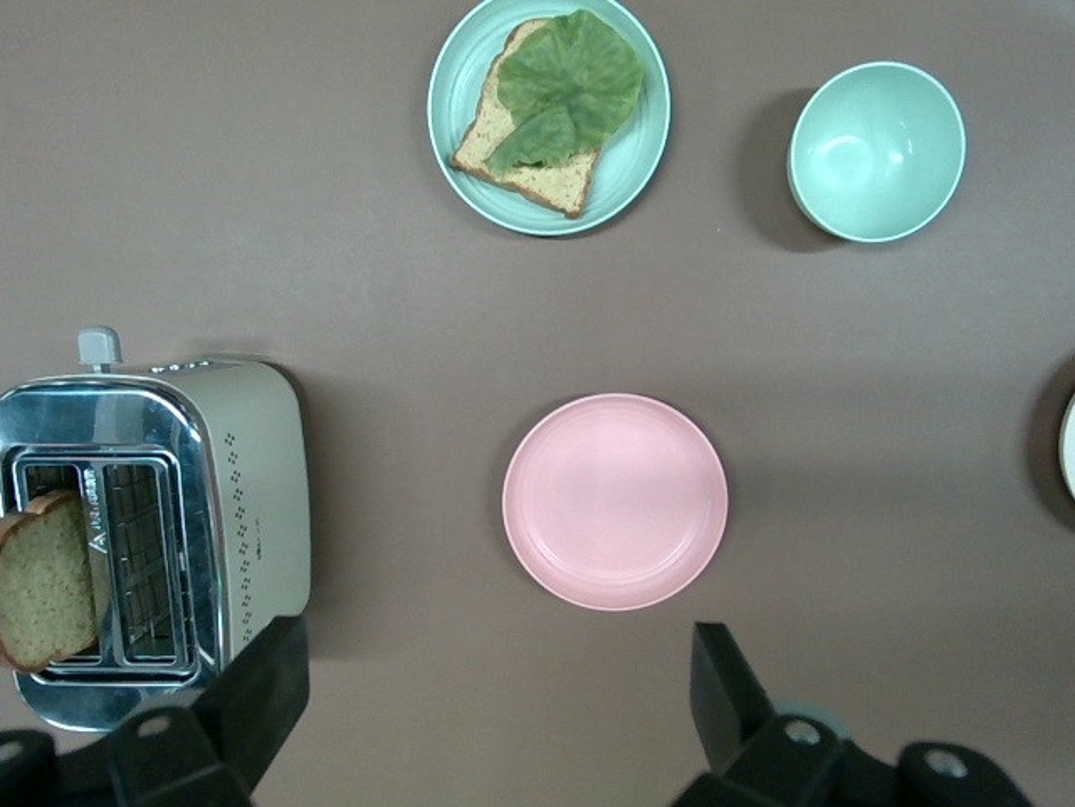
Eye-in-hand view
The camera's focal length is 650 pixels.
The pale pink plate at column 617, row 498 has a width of 20 centimetres.
